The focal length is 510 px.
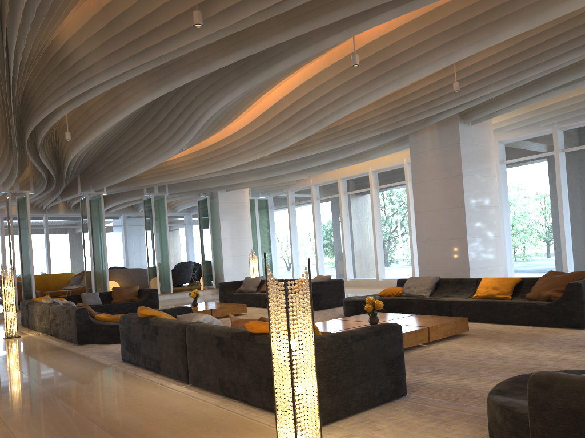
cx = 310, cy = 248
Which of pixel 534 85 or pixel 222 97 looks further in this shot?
pixel 534 85

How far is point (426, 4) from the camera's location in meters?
4.93

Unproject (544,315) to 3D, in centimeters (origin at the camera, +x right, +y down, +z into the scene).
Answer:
(298, 86, 644)

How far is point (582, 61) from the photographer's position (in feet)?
24.2

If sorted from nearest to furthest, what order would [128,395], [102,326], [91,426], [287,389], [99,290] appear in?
[287,389] < [91,426] < [128,395] < [102,326] < [99,290]

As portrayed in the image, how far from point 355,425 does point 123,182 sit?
13535mm

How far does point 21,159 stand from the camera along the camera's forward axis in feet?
40.9

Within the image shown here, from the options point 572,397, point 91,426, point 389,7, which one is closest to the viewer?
point 572,397

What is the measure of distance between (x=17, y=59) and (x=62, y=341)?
175 inches

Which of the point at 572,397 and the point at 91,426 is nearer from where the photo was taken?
the point at 572,397

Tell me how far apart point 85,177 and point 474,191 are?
11.0 meters

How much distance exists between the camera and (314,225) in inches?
680

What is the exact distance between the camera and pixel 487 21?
19.1 ft

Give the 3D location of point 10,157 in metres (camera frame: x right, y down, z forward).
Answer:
(-6.75, -2.06, 11.42)

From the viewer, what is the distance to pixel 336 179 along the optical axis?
16.4m

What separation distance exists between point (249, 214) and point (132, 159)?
6235 millimetres

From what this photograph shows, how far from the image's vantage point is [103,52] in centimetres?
599

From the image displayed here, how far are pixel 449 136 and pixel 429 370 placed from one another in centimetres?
663

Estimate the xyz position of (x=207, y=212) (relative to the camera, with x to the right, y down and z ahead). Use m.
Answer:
(-3.55, -1.24, 17.56)

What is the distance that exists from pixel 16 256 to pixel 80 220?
2854 millimetres

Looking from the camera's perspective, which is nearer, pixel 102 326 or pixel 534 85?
pixel 102 326

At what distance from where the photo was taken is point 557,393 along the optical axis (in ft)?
6.77

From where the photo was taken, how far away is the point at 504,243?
11952mm
